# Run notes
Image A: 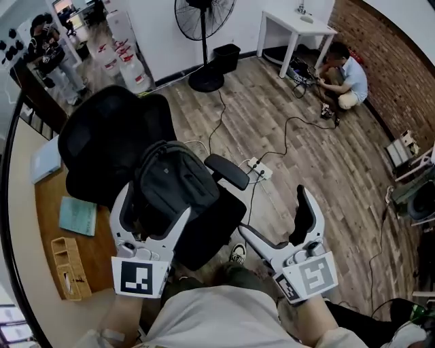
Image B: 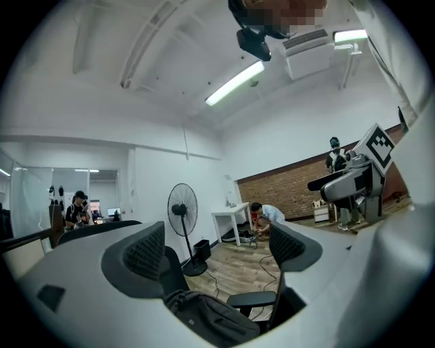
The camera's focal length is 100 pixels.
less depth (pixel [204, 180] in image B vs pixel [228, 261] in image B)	pixel [228, 261] in image B
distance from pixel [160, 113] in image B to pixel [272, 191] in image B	3.23 m
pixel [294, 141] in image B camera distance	2.08 m
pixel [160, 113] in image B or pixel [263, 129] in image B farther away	pixel [263, 129] in image B
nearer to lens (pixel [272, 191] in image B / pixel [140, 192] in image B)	pixel [140, 192] in image B
